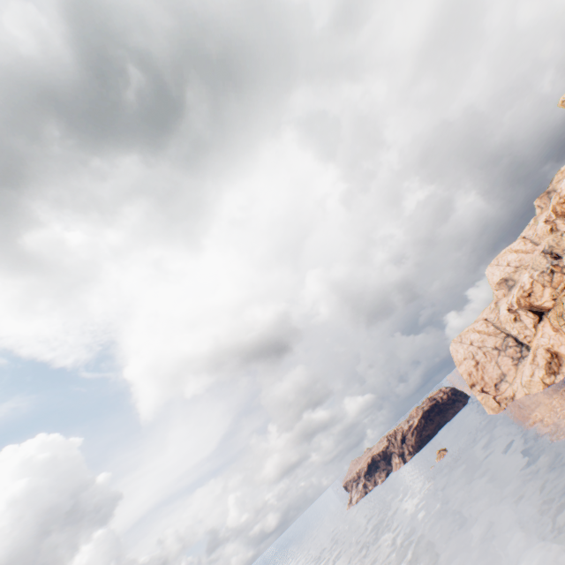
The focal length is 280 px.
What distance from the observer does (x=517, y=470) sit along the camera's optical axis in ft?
214

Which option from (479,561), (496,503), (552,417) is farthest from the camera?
(552,417)

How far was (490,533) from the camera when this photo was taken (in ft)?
180

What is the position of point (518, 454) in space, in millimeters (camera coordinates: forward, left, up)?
(70625, -59038, -42927)

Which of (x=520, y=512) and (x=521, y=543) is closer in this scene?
(x=521, y=543)

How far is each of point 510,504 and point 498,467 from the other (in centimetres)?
1913

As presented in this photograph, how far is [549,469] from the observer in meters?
56.7

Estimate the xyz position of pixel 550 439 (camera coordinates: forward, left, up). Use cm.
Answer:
(6519, -6183, -3616)

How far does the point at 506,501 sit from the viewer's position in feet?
193

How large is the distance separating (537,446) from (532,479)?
1277 cm

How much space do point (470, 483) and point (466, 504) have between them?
387 inches

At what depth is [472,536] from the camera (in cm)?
5828

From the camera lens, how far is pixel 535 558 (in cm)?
4238

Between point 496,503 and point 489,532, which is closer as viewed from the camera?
point 489,532

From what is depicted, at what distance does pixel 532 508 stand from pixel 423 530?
37.6 metres

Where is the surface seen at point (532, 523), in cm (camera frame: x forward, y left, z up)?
(4834, -4283, -4132)

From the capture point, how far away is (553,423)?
69.9 meters

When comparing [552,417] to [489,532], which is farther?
[552,417]

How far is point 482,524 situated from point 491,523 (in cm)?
261

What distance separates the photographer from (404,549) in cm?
7625

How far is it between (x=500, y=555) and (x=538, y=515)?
9562 mm

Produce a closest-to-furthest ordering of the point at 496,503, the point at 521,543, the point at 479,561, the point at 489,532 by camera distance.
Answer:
the point at 521,543
the point at 479,561
the point at 489,532
the point at 496,503

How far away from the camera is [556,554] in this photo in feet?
132
